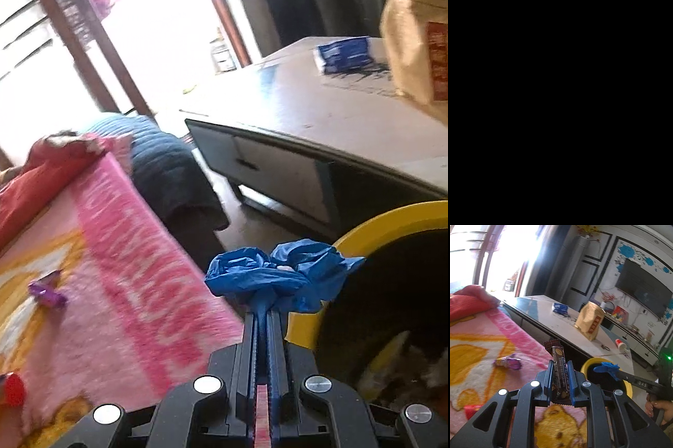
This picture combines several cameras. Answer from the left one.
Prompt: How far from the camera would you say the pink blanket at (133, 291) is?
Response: 26.3 cm

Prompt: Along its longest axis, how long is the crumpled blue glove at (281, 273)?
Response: 6.5 cm

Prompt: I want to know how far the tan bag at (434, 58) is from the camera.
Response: 39.1 cm

